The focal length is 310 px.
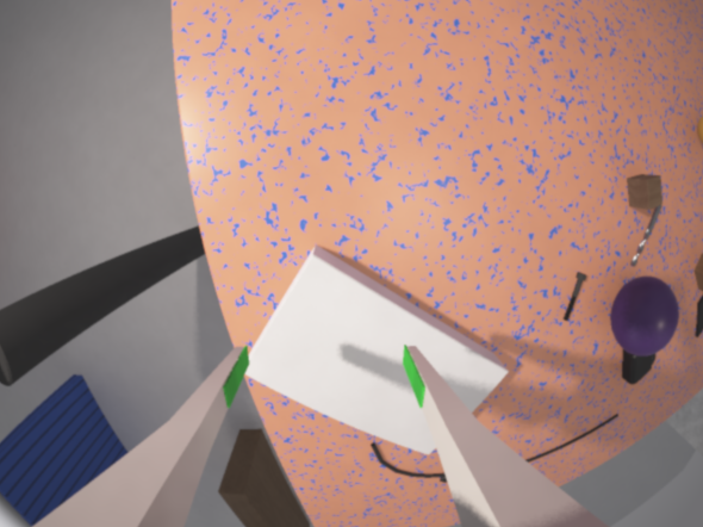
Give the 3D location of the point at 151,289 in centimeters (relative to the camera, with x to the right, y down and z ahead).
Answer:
(-74.5, 9.9, 100.7)

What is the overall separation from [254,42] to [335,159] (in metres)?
0.09

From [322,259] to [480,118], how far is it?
0.13 m

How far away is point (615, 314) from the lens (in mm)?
189

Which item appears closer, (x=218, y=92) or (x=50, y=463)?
(x=218, y=92)

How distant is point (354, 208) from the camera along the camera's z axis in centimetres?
18.2

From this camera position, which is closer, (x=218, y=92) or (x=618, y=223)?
(x=218, y=92)

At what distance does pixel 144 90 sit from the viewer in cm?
81.9

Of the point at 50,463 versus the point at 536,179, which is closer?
the point at 536,179

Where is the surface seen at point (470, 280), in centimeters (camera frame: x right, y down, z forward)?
(7.8, 1.2, 19.7)

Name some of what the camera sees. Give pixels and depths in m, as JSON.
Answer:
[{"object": "plug", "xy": [635, 366], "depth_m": 0.206}, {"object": "ball", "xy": [645, 316], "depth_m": 0.159}, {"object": "block", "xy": [645, 191], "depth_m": 0.165}, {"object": "bolt", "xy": [574, 293], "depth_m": 0.199}, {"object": "box", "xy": [360, 353], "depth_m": 0.177}]

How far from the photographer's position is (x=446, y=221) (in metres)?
0.19

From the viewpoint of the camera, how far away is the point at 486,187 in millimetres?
182

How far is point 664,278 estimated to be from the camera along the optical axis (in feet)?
0.69

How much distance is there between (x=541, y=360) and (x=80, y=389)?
5.948 ft

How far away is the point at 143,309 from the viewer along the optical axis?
1.03 meters

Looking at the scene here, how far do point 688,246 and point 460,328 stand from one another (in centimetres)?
30.5

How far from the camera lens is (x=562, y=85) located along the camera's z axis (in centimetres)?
16.4
